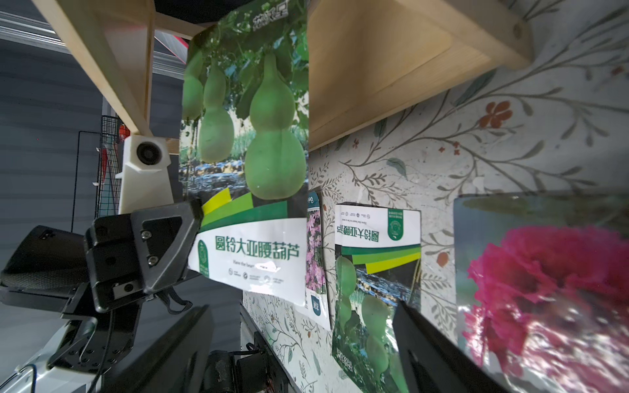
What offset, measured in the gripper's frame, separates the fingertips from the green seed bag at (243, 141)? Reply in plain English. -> For the jaws to reach the green seed bag at (243, 141), they need to travel 42 millimeters left, 51 millimeters up and 82 millimeters forward.
